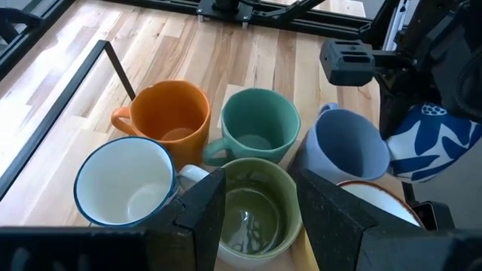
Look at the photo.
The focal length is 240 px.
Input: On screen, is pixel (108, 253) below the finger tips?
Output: yes
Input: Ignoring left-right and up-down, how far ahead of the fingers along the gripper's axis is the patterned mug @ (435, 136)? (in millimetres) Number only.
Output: 121
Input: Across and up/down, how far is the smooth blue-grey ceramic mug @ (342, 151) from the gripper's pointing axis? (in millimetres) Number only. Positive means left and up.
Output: [-118, -69]
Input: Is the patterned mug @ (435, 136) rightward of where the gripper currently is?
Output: yes
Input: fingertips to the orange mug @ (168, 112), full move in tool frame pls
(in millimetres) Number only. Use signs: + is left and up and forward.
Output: [+106, -21, +207]
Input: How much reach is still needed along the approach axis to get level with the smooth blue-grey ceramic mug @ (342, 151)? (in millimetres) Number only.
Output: 195
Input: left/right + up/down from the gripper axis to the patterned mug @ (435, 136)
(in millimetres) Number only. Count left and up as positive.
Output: [-173, -22]
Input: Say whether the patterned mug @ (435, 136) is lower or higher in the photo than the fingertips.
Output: higher
